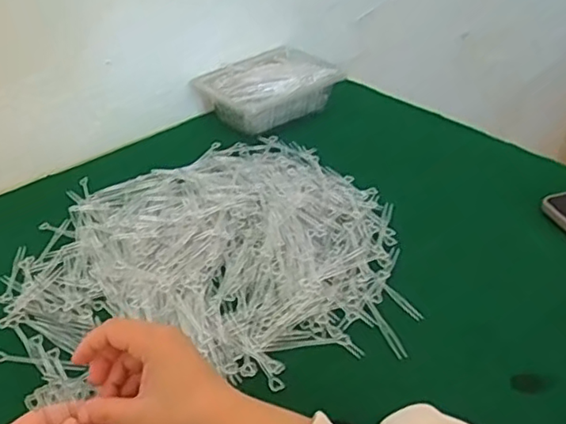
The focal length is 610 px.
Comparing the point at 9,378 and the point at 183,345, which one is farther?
the point at 9,378

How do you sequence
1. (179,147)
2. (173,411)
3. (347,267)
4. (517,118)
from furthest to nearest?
(517,118)
(179,147)
(347,267)
(173,411)

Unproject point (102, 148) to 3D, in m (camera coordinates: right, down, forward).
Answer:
(-0.247, -0.088, 0.811)

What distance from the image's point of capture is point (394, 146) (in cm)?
76.7

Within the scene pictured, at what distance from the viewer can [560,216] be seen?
64.4cm

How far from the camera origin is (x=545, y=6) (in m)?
1.17

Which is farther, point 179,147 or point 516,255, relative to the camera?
point 179,147

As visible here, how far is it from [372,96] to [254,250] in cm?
35.5

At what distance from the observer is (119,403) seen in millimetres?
393

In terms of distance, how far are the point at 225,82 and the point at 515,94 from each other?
0.78 metres

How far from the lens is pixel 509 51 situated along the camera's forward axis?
126.4 centimetres

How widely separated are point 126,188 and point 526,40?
884 mm

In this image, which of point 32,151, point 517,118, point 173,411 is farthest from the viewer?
point 517,118

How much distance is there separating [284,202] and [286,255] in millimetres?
84

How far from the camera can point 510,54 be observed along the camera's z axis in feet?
4.18

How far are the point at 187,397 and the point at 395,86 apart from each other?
1.07 meters

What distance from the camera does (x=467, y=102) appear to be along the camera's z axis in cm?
133.4

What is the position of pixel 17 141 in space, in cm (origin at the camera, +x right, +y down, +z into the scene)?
(-33.6, -9.0, 73.9)

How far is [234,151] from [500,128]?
820mm

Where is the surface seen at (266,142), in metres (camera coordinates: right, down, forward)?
(-0.023, -0.089, 0.788)

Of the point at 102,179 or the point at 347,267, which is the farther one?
the point at 102,179

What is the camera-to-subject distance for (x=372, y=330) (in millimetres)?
536

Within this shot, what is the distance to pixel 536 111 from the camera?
140.0 centimetres
